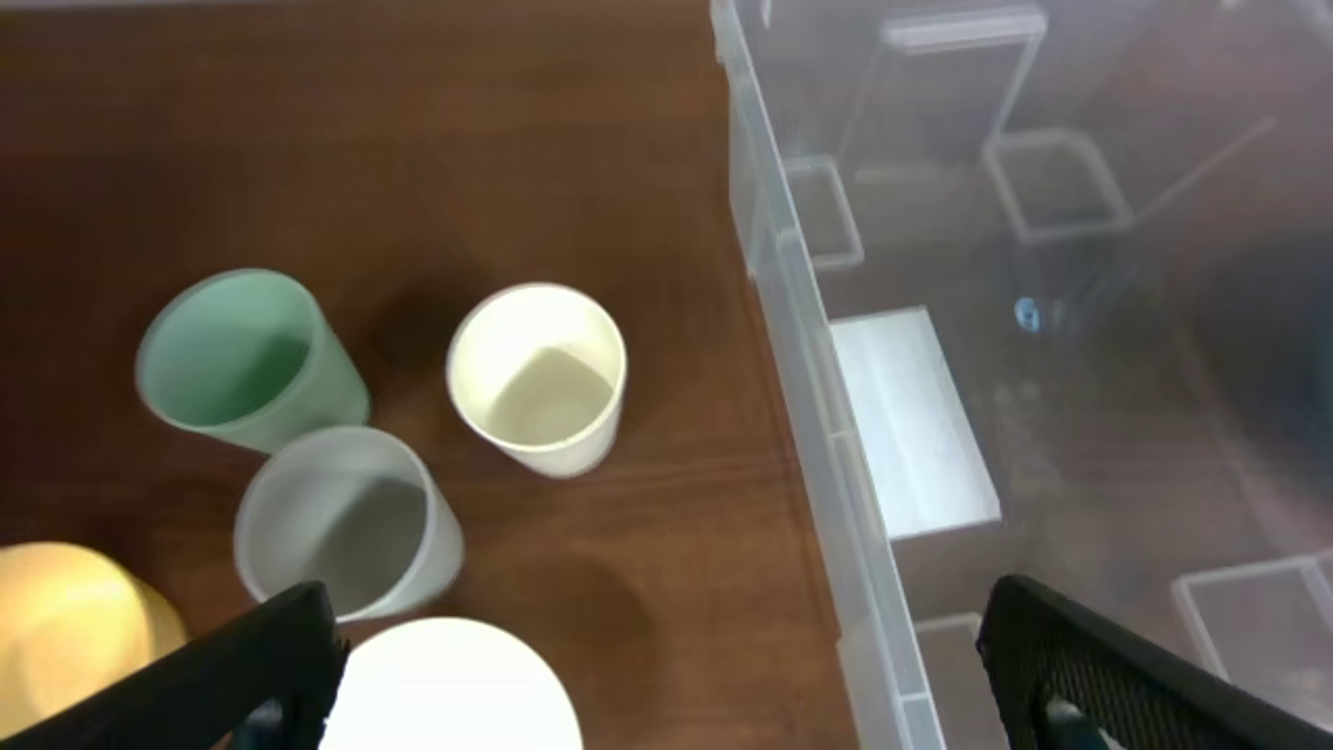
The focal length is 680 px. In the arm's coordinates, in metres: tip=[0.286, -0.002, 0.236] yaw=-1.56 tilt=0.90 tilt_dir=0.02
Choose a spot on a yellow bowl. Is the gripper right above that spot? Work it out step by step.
Yellow bowl: at (90, 623)
Where the gripper would land: (669, 673)
Error right in the picture ≈ -0.279 m
Error up in the picture ≈ 0.020 m
Picture right, in the arm's axes = (cos(yaw), sin(yaw)) = (cos(-1.56), sin(-1.56)) = (0.011, -1.000)
Picture up, in the arm's axes = (-sin(yaw), cos(yaw)) = (1.000, 0.011)
Move = error right × picture right + error up × picture up = -0.279 × (0.011, -1.000) + 0.020 × (1.000, 0.011) = (0.017, 0.279) m
New position = tip + move = (0.286, -0.002) + (0.017, 0.279) = (0.303, 0.277) m
Length of the move = √(0.017² + 0.279²) = 0.280 m
Lined up (within 0.02 m)? 0.280 ≥ 0.02, so no
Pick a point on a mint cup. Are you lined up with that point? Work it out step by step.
Mint cup: at (246, 378)
Where the gripper would land: (669, 673)
Error right in the picture ≈ -0.219 m
Error up in the picture ≈ 0.137 m
Picture right, in the arm's axes = (cos(yaw), sin(yaw)) = (cos(-1.56), sin(-1.56)) = (0.011, -1.000)
Picture up, in the arm's axes = (-sin(yaw), cos(yaw)) = (1.000, 0.011)
Move = error right × picture right + error up × picture up = -0.219 × (0.011, -1.000) + 0.137 × (1.000, 0.011) = (0.135, 0.221) m
New position = tip + move = (0.286, -0.002) + (0.135, 0.221) = (0.421, 0.219) m
Length of the move = √(0.135² + 0.221²) = 0.259 m
Lined up (within 0.02 m)? 0.259 ≥ 0.02, so no
